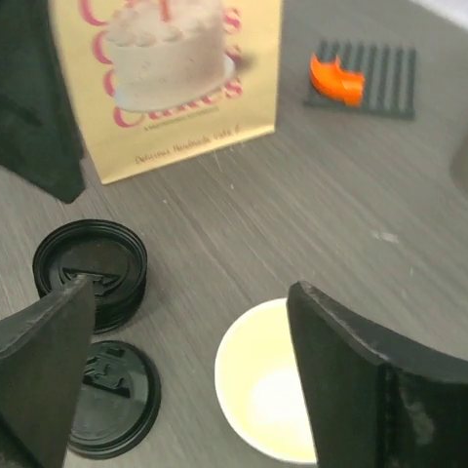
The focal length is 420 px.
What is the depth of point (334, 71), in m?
0.50
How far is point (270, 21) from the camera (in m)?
0.39
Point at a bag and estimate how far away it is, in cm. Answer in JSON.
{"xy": [171, 60], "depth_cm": 38.7}
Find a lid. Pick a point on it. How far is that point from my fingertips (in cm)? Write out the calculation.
Where the fingertips would meet: pixel (190, 290), depth ≈ 14.9 cm
Lid: pixel (93, 248), depth ≈ 36.8 cm
Ahead = object depth - fingertip depth = 36.8 - 14.9 = 21.9 cm
Right of the fingertips ≈ -8.9 cm
Down from the fingertips ≈ -1.0 cm
Total distance = √(ahead² + right² + down²) = √(21.9² + (-8.9)² + (-1.0)²) = 23.7 cm
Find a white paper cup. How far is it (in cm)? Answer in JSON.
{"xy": [256, 372], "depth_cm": 22.9}
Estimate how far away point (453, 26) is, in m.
0.58
